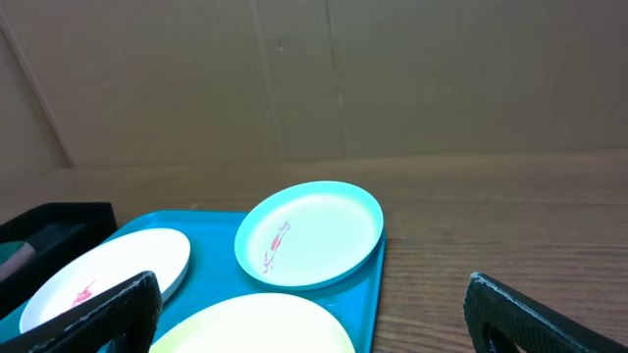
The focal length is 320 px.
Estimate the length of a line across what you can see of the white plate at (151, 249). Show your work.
Real size: about 18.4 cm
Opposite edges: (36, 292), (188, 257)
Size in the image = sqrt((188 - 36)^2 + (292 - 257)^2) = 156 px
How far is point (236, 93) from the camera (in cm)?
66.7
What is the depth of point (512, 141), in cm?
54.7
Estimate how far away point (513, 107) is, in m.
0.522
